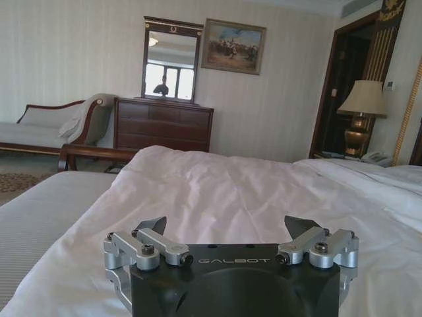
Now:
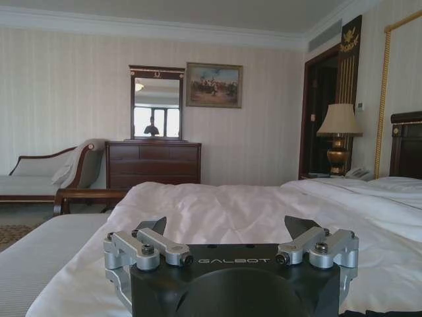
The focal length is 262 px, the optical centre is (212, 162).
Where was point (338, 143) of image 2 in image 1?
[359, 123]
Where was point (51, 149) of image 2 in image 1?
[59, 100]
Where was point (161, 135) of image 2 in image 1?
[173, 96]
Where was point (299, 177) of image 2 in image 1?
[312, 155]
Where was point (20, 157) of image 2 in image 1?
[27, 106]
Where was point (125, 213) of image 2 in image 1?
[130, 180]
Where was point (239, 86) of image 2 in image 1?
[260, 50]
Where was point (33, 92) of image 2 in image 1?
[41, 37]
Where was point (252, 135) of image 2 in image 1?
[267, 105]
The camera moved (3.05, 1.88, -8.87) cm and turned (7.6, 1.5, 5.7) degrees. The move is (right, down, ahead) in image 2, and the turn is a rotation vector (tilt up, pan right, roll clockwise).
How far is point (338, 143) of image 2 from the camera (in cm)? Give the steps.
Match in image 1: (359, 123)
Lens distortion: small
Without the rotation = (359, 123) rotated by (-7.6, -1.5, -5.7) degrees = (345, 145)
Parallax in x = 345 - 338 = 7 px, too small to triangulate
Estimated depth: about 267.6 cm
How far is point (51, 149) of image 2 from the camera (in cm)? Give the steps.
Match in image 1: (59, 100)
Lens distortion: small
Without the rotation = (59, 100) rotated by (-7.6, -1.5, -5.7) degrees = (49, 151)
Parallax in x = 49 - 51 = -2 px, too small to triangulate
Estimated depth: about 345.2 cm
